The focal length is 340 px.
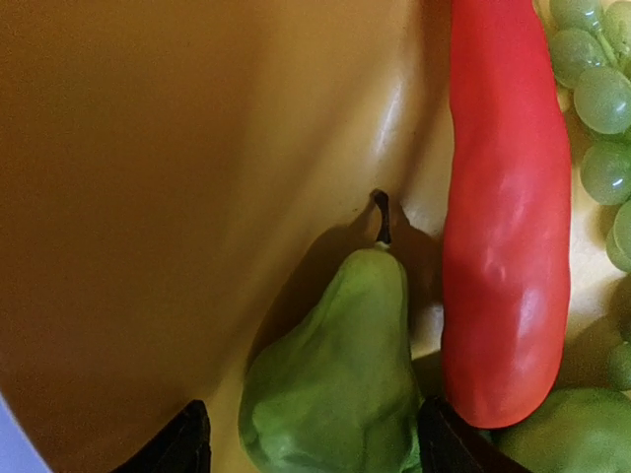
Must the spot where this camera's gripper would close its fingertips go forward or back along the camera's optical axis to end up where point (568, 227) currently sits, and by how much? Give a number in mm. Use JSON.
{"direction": "back", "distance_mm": 22}

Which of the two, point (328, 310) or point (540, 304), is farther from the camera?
point (328, 310)

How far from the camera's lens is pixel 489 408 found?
83 millimetres

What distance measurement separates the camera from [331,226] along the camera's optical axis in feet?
0.38

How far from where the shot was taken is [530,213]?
0.07 metres

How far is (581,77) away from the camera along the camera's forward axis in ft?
0.20

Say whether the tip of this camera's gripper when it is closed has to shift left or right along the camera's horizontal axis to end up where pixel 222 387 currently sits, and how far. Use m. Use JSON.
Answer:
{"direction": "left", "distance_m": 0.030}

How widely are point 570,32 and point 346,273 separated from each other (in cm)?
10.0

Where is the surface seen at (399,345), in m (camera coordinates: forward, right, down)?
(0.092, 0.027, 0.031)

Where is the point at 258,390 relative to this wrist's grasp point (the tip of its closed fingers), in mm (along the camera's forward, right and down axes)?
(2, -17, -8)

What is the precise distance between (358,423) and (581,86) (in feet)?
0.35

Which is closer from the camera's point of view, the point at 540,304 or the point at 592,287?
the point at 540,304

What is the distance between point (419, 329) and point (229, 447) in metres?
0.08

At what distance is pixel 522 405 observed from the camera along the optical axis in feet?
0.26

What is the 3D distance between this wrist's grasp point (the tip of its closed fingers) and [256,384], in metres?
0.02

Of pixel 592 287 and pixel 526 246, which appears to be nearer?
pixel 526 246

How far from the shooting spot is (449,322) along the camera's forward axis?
0.09 m

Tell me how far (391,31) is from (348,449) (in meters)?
0.12

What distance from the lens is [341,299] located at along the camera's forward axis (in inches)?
3.75

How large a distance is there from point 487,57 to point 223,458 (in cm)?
14.7

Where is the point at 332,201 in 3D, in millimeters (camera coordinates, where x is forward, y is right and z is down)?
(110, 8, -12)

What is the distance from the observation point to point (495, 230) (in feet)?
0.25

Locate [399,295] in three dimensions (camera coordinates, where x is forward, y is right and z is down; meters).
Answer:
(0.096, 0.027, 0.017)

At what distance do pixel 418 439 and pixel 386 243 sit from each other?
65 millimetres

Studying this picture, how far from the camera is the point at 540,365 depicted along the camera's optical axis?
0.248 ft
